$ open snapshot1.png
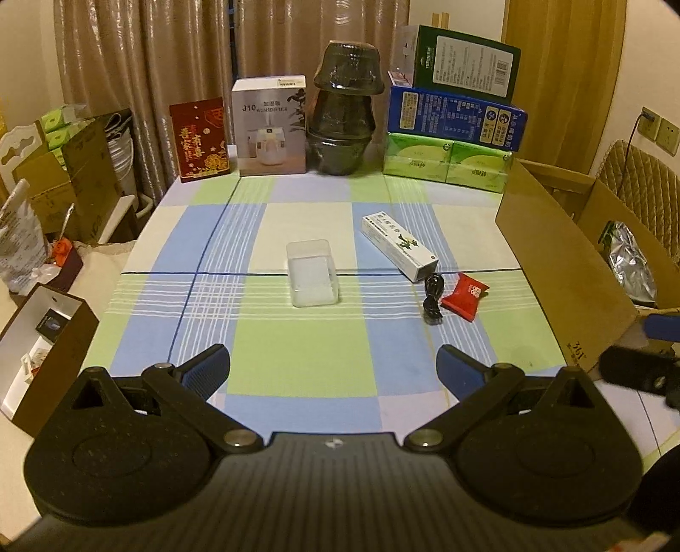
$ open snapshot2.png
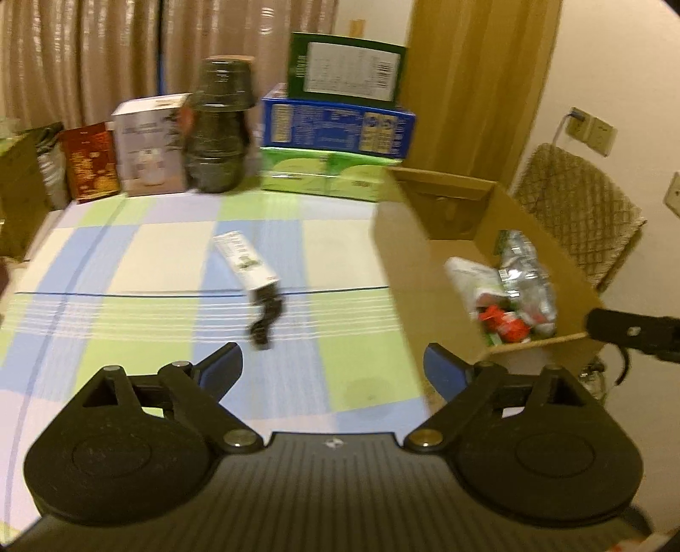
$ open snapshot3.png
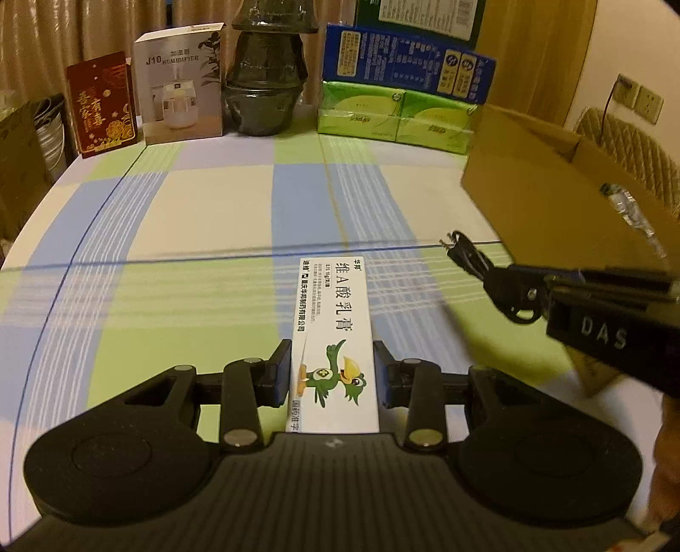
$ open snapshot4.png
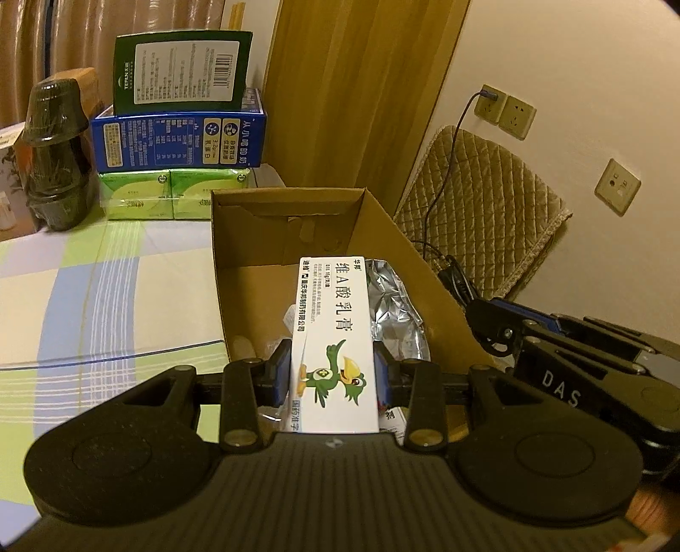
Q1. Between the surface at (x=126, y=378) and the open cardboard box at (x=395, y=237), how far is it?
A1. It comes to 34.7 cm.

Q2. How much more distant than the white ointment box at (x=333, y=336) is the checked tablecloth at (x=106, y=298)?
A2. Around 19.7 cm, I think.

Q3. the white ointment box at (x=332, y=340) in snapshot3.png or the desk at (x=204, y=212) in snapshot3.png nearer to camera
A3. That would be the white ointment box.

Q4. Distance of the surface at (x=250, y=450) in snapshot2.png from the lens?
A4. Roughly 5.8 cm.

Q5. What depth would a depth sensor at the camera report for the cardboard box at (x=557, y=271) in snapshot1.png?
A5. I'd say 32.7 cm.

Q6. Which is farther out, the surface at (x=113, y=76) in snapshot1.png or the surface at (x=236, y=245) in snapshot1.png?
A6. Probably the surface at (x=113, y=76) in snapshot1.png.

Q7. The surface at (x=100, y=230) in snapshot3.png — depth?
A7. Roughly 27.1 cm.

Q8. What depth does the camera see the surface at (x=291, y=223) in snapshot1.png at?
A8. I'd estimate 47.3 cm.

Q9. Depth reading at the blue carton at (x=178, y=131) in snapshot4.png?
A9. It's roughly 38.6 cm from the lens.

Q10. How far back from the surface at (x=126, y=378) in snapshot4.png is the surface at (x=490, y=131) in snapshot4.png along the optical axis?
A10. Something like 38.1 cm.

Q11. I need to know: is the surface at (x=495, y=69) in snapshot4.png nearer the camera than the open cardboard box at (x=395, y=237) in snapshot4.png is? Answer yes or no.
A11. No.

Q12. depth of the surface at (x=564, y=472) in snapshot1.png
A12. 3.9 cm.

